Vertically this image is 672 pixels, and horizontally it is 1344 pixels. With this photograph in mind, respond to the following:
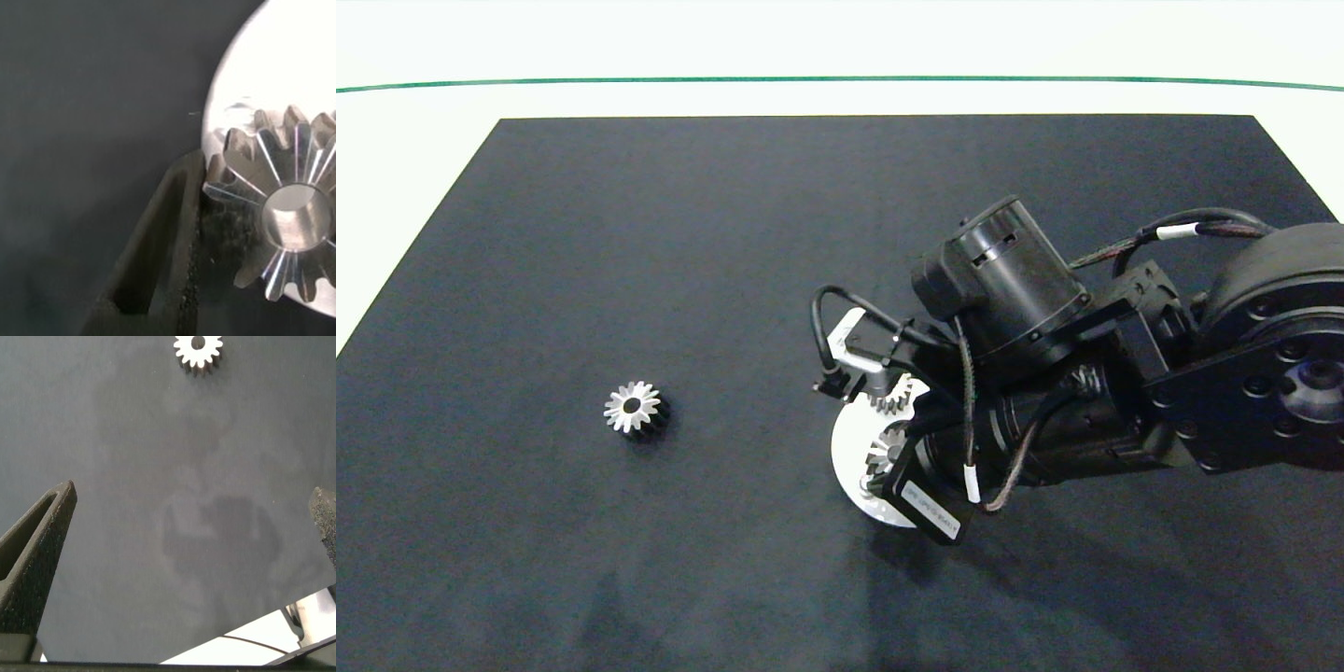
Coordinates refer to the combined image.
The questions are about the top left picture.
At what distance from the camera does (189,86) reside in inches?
7.22

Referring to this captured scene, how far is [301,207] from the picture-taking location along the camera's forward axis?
0.101m

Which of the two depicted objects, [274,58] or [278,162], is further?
[274,58]

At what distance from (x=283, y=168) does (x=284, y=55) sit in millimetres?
74

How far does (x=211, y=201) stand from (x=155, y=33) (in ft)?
0.313

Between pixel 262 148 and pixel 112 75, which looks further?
pixel 112 75

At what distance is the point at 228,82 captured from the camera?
0.558 ft

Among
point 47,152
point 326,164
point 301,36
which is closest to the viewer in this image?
point 326,164

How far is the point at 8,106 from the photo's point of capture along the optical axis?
207mm

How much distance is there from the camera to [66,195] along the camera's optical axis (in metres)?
0.209

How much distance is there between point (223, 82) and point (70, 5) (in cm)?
6.6

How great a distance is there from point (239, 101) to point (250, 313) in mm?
88

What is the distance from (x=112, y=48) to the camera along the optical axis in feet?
0.621

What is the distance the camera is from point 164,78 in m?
0.186

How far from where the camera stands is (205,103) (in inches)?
7.19

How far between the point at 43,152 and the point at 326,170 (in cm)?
13.6

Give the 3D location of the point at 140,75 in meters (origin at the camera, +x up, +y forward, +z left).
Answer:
(0.035, 0.188, 0.009)

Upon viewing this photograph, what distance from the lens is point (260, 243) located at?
104 mm

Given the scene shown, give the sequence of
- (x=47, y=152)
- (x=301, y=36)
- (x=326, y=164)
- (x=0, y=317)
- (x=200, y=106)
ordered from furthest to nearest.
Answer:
(x=0, y=317) > (x=47, y=152) > (x=200, y=106) > (x=301, y=36) > (x=326, y=164)

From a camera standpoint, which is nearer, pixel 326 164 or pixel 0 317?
pixel 326 164

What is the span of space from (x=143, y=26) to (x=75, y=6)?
27 mm

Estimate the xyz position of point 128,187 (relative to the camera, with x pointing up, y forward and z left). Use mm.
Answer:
(-8, 200, 15)

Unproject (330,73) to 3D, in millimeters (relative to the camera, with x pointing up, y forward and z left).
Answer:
(33, 160, -56)
